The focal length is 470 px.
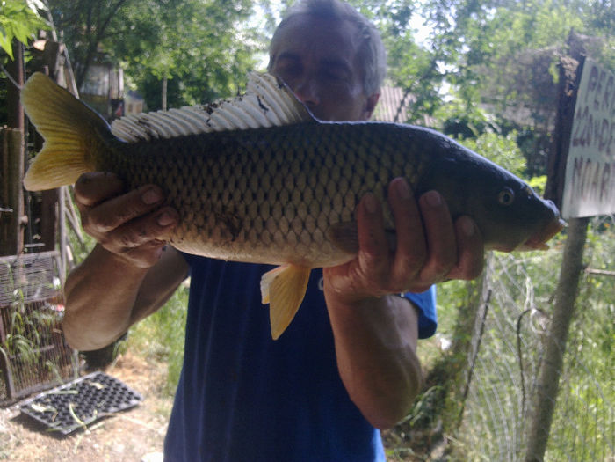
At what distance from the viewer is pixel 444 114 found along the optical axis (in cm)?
675

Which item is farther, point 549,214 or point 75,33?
point 75,33

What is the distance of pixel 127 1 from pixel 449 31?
16.3 ft

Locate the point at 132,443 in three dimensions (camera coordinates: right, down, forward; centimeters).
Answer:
(-119, 145, 323)

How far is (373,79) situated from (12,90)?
1.64 meters

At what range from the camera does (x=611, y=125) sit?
1479 millimetres

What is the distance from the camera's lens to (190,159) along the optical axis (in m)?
1.10

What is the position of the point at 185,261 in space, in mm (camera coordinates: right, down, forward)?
(-437, 110, 1702)

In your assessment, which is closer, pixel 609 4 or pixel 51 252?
pixel 51 252

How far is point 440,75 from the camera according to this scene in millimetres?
6566

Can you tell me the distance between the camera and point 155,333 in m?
4.38

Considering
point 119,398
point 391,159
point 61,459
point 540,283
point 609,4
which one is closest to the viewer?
point 391,159

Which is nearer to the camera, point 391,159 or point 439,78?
point 391,159

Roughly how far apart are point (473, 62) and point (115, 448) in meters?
6.32

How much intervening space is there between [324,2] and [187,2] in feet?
28.4

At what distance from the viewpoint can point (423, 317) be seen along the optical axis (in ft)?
5.06

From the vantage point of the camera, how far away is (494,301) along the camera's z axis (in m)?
3.47

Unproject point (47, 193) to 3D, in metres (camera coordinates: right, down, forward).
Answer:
(-1.87, -0.27, 3.42)

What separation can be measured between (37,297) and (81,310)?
236 centimetres

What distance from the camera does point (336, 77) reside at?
5.28 ft

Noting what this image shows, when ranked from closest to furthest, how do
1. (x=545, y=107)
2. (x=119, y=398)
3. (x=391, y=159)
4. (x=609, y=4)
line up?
(x=391, y=159)
(x=119, y=398)
(x=609, y=4)
(x=545, y=107)

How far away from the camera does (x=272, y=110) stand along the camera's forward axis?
42.2 inches

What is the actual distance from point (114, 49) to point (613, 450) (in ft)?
29.1
